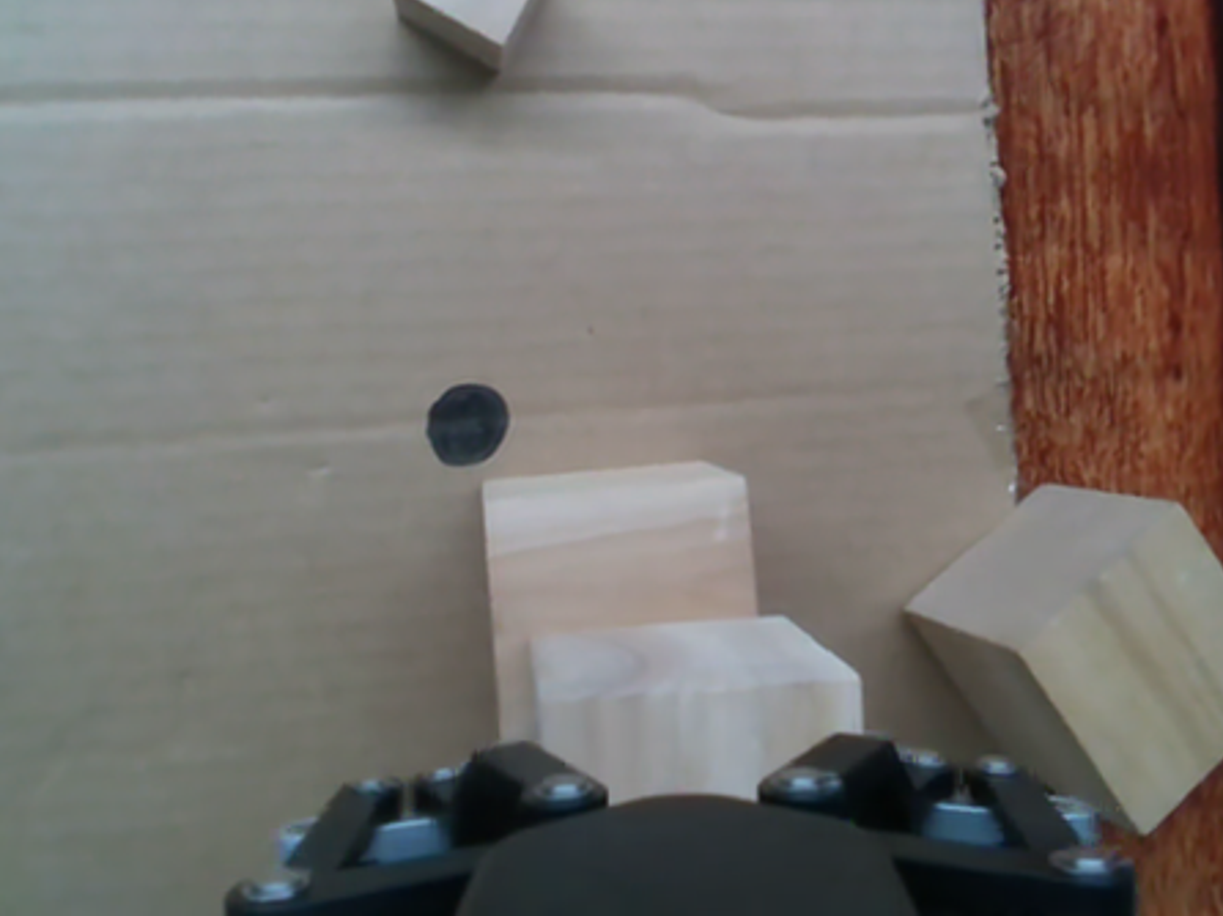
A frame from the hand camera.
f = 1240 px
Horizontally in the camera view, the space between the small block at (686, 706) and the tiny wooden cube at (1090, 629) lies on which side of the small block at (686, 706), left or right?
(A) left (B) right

(B)

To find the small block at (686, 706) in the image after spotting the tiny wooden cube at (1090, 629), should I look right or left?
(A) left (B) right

(A)

